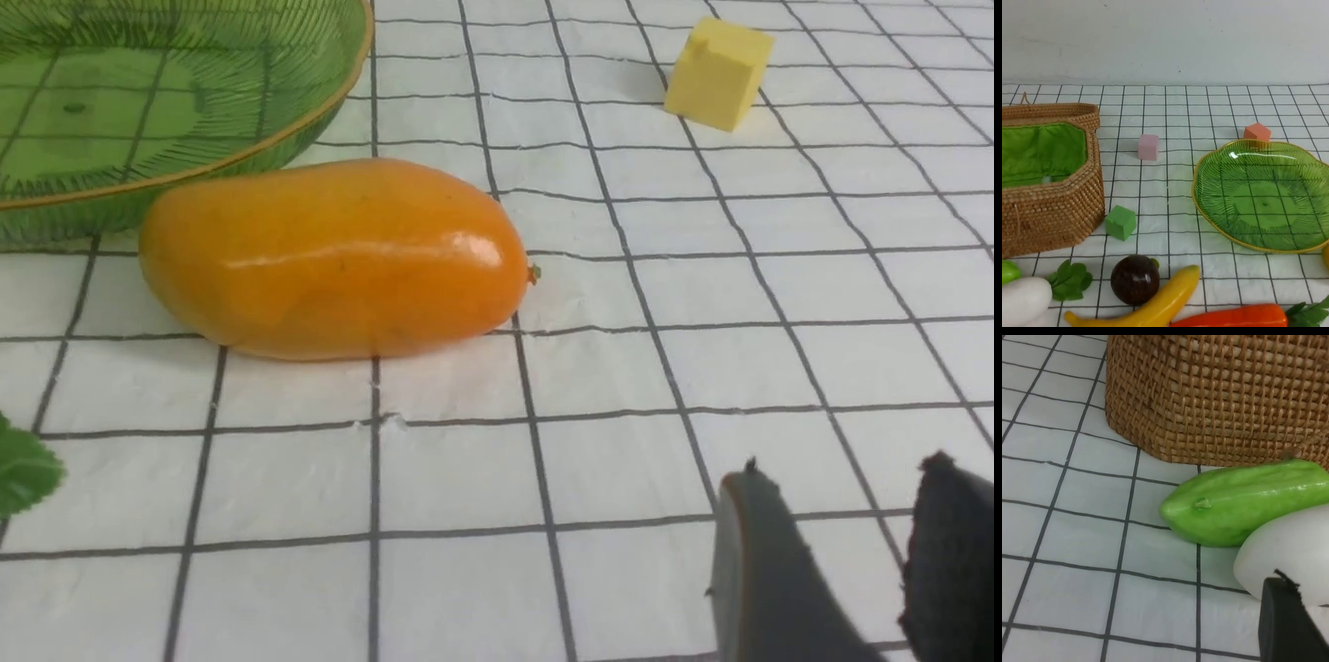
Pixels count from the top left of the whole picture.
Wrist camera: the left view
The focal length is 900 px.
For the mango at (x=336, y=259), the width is 6.1 cm.
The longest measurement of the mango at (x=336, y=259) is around 11.4 cm.
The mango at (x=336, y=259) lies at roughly 25.8 cm from the camera.
